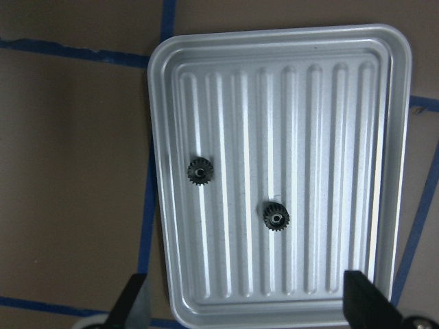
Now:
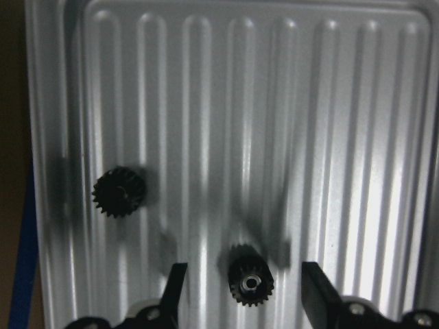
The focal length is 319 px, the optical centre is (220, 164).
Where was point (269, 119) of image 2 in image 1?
[283, 124]
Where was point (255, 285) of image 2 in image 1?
[279, 219]
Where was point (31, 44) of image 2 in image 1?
[151, 96]
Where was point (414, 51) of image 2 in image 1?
[369, 78]
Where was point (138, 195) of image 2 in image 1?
[211, 173]
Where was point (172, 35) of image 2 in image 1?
[224, 81]
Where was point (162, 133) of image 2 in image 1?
[221, 137]
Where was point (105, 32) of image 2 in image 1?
[187, 83]
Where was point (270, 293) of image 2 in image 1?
[288, 223]
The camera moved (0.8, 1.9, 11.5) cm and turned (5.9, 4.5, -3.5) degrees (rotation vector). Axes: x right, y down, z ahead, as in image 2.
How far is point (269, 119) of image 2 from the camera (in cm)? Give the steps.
Same point in image 1: (283, 124)
Lens distortion: small
With the camera's turn undone = (283, 124) rotated by (-5.9, -4.5, 3.5) degrees = (258, 160)
Parallax in y = 160 - 119 = 41 px
Pixels from centre = 160 - 164 = -4 px
Depth = (focal length * move down - pixels from centre * move ahead) / parallax = (319 * 1.9 - (-4) * 11.5) / 41 = (606.1 - (-46)) / 41 = 652.1 / 41 = 15.9 cm
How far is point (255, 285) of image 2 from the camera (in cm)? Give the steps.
Same point in image 1: (279, 219)
Lens distortion: small
With the camera's turn undone = (279, 219) rotated by (-5.9, -4.5, 3.5) degrees = (250, 256)
Parallax in y = 256 - 285 = -29 px
Pixels from centre = 256 - 164 = 92 px
Depth = (focal length * move down - pixels from centre * move ahead) / parallax = (319 * 1.9 - 92 * 11.5) / (-29) = (606.1 - 1058) / (-29) = -451.9 / (-29) = 15.6 cm
